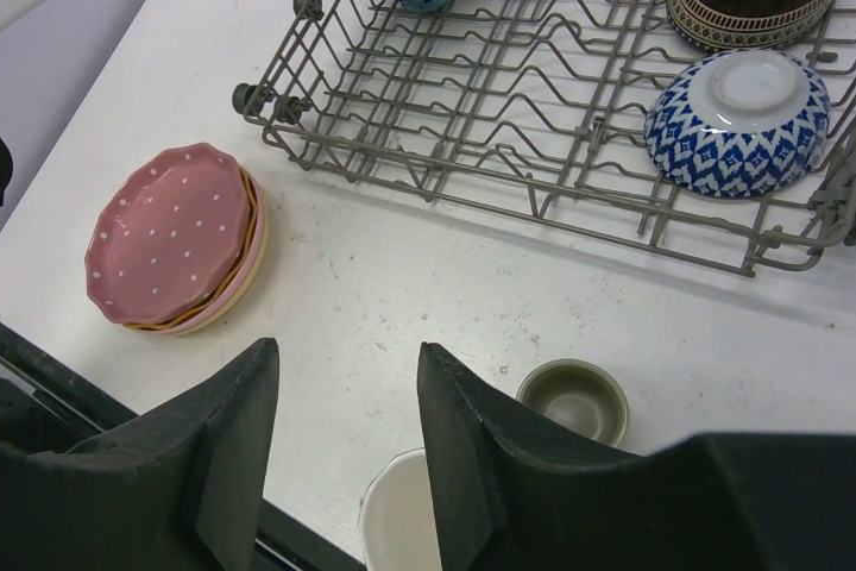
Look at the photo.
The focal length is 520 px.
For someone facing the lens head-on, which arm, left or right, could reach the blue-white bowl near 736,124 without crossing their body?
left
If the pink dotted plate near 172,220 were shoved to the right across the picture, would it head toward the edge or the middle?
the middle
